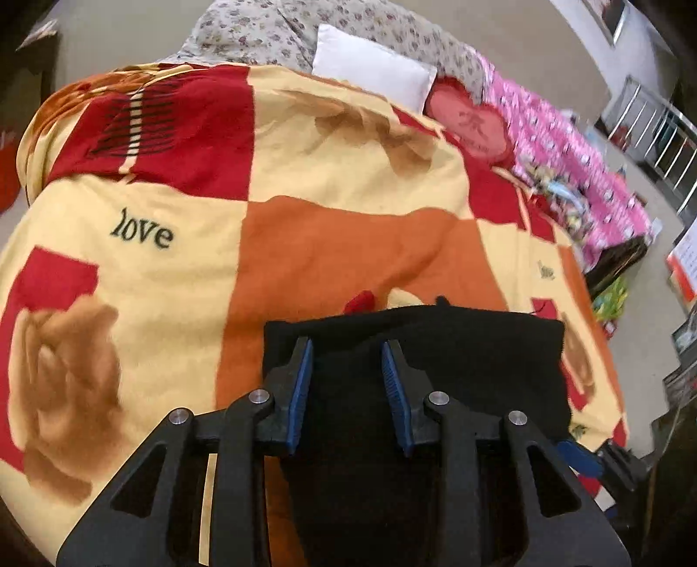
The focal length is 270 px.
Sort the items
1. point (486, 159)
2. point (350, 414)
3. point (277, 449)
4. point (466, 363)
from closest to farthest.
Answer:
point (277, 449)
point (350, 414)
point (466, 363)
point (486, 159)

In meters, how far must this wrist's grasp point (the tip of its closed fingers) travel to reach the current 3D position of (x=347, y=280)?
0.056

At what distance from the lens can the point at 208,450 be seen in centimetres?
6.4

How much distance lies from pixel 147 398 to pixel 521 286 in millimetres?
337

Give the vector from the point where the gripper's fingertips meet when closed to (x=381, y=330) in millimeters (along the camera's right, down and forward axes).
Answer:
(19, -11, 7)

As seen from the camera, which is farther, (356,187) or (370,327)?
(356,187)

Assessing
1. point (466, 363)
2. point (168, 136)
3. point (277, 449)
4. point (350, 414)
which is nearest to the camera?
point (277, 449)

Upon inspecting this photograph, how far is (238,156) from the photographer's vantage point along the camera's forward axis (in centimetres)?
20.9

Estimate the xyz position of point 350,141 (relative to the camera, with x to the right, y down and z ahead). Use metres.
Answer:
(0.006, -0.143, 0.239)

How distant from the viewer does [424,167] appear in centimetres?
26.8

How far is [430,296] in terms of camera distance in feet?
0.649

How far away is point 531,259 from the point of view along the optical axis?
30.3cm

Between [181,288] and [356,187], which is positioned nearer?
[181,288]

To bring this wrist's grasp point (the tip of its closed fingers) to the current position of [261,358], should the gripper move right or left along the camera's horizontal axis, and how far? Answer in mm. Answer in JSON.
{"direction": "left", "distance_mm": 42}

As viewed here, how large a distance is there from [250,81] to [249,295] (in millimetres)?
290

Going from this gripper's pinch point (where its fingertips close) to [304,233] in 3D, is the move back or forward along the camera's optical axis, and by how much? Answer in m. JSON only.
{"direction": "forward", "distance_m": 0.058}

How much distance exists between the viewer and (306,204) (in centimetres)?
20.6

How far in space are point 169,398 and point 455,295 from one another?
0.212 meters

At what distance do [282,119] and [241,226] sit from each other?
0.126 meters

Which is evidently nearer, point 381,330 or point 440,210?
point 381,330

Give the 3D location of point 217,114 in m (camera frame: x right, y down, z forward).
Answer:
(-0.120, -0.160, 0.194)

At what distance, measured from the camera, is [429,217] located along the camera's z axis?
242mm

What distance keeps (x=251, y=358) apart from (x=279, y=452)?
2.64 inches

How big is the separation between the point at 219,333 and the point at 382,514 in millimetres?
115

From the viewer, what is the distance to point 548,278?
1.054ft

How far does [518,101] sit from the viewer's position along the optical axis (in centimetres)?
84.6

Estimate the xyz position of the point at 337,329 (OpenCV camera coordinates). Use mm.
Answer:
(-4, 22, 132)
